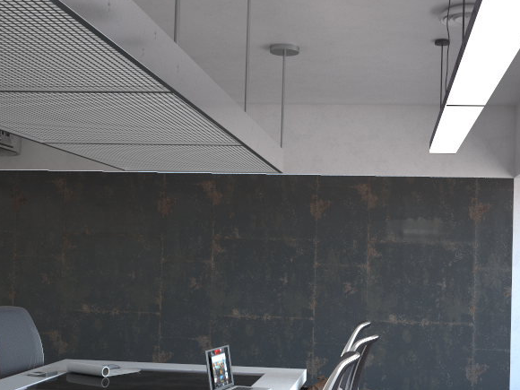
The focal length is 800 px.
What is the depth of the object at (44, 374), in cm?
541.0
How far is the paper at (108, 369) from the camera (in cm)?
565.1
